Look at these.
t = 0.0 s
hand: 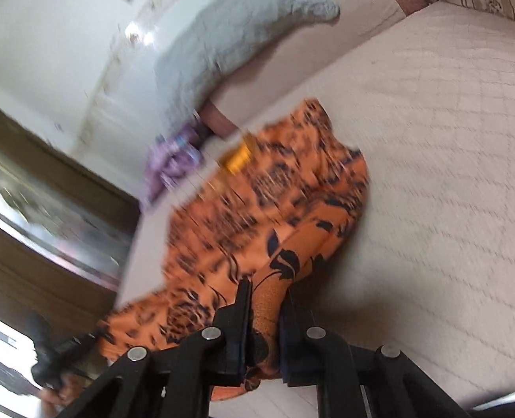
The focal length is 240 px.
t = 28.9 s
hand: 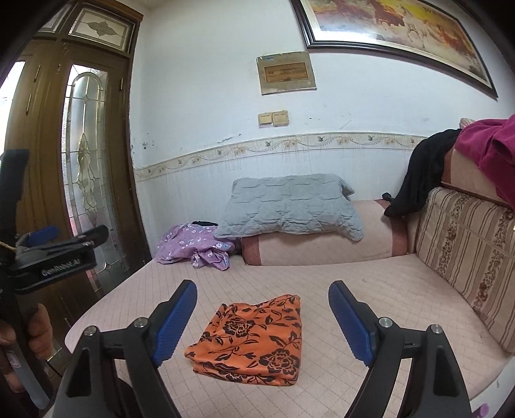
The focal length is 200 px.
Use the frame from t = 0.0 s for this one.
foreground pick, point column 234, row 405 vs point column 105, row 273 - point column 234, row 405
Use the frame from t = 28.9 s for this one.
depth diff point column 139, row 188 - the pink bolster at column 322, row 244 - 44 cm
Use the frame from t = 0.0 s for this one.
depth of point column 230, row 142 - 68 cm
